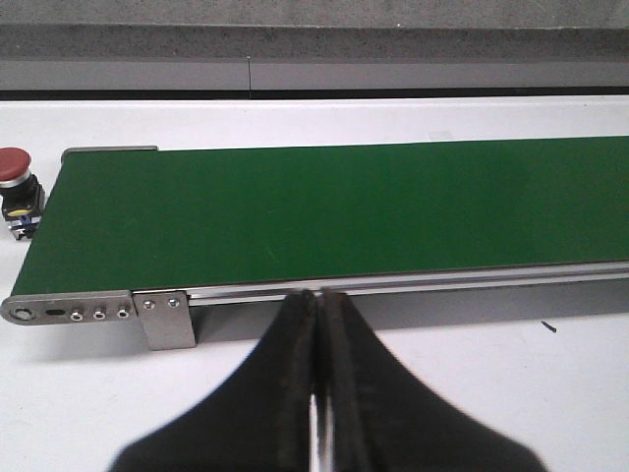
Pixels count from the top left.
The picture puts point (60, 429) at a depth of 316 millimeters.
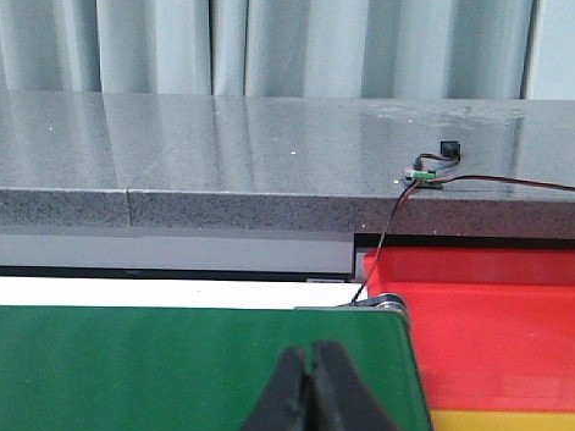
The picture puts point (38, 78) at a depth of 1198 millimeters.
